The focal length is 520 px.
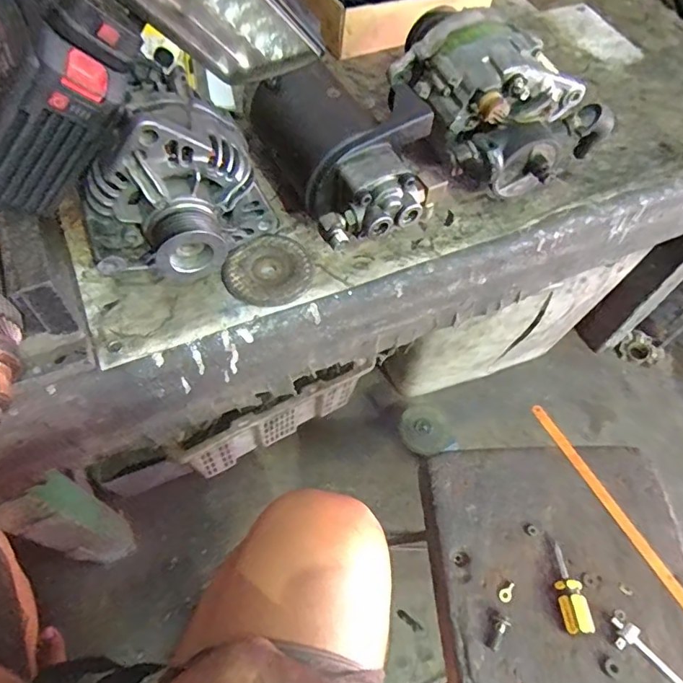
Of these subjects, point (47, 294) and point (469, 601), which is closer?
point (47, 294)

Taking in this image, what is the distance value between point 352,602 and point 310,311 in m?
0.276

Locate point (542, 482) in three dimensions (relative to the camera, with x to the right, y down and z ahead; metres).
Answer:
(0.204, 0.145, 0.533)

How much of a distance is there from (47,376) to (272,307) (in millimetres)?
215

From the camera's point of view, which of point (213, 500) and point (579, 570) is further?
point (213, 500)

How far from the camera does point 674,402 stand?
1180mm

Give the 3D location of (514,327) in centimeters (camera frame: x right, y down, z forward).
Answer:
(29.6, -2.4, 90.0)

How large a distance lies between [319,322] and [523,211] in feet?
0.949

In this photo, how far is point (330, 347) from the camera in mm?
589

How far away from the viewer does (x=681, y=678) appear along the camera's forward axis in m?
0.441

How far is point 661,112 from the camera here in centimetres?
76.7

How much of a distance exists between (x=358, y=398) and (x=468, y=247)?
60.0 centimetres

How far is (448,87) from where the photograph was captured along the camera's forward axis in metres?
0.558

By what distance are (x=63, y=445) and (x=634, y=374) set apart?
1169 mm

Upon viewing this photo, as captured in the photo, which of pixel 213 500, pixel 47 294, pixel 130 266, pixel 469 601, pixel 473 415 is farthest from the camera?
pixel 473 415

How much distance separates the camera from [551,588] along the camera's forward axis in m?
0.475

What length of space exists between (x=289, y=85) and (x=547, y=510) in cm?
51.7

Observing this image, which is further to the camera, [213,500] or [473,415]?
[473,415]

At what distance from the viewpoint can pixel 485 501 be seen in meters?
0.519

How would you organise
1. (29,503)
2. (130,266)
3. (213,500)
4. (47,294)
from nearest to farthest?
(47,294) < (130,266) < (29,503) < (213,500)

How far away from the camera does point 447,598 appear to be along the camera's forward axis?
472 mm

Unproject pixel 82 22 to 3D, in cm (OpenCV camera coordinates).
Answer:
(-17.9, -21.9, 35.2)

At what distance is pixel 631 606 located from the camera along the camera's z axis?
0.472 metres
